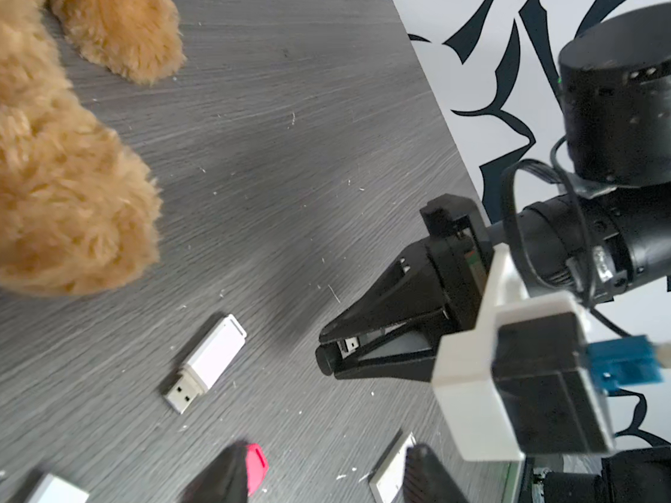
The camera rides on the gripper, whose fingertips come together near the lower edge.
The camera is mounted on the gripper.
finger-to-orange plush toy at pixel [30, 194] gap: 0.107 metres.
